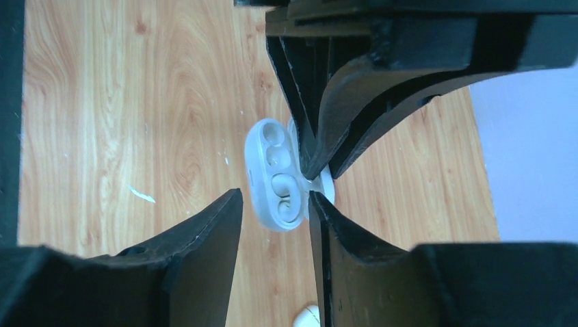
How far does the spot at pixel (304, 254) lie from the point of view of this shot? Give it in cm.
Approx. 39.5 centimeters.
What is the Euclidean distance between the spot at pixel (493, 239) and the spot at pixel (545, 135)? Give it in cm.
Approx. 20.0 centimeters.
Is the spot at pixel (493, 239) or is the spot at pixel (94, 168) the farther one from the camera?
The spot at pixel (493, 239).
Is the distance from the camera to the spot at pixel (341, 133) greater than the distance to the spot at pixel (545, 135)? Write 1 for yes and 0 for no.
0
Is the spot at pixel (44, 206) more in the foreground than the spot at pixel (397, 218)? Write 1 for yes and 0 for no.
1
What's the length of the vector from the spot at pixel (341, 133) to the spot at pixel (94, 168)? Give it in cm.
Approx. 31.1 centimeters.
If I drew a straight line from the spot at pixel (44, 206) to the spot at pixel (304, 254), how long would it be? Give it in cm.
Approx. 30.0 centimeters.
